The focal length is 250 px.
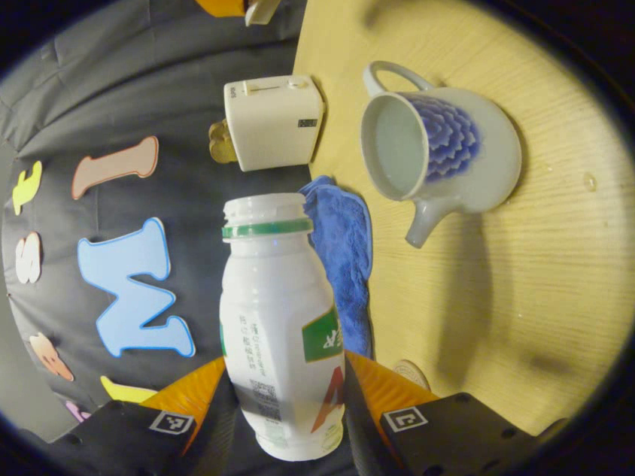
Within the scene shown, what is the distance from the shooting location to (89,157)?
0.454m

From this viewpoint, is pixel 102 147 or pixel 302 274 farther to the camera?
pixel 102 147

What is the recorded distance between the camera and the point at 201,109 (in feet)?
1.783

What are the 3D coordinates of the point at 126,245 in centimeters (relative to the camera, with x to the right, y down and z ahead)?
(-46.5, 1.4, 45.6)

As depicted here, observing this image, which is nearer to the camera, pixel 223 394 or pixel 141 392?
pixel 223 394

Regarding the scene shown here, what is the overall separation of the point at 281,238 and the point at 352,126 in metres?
0.281

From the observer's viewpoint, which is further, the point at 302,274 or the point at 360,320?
the point at 360,320

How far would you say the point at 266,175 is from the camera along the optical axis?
0.552 metres

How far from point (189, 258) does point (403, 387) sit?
1.721ft

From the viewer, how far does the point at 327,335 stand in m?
0.090

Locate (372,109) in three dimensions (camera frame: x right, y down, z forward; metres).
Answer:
(0.029, -0.070, 0.099)

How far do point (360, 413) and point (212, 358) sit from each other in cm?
53.6

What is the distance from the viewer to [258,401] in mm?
84

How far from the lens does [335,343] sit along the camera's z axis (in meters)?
0.093

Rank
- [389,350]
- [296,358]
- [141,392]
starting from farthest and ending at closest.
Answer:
[141,392]
[389,350]
[296,358]

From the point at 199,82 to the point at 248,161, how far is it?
473 millimetres

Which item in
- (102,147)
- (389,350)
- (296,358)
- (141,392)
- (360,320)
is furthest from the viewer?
(102,147)

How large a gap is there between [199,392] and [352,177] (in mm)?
338

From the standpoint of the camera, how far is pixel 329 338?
3.56 inches

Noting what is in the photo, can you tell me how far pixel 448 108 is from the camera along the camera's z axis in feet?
0.236

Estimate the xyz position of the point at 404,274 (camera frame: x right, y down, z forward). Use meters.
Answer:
(0.097, 0.045, 0.252)

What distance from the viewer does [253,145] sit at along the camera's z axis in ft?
1.300

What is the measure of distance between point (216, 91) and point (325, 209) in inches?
22.43
